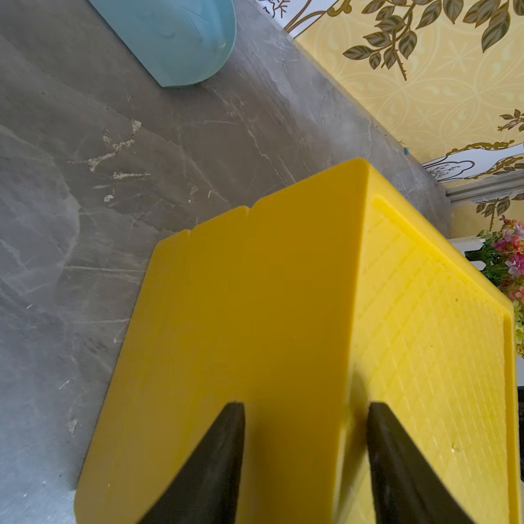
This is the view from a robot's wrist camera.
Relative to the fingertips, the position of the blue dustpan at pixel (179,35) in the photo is higher.
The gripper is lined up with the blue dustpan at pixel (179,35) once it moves 0.12m left and 0.14m up.
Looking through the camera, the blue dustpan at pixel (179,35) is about 0.29m away.
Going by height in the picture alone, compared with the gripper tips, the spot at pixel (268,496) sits lower.
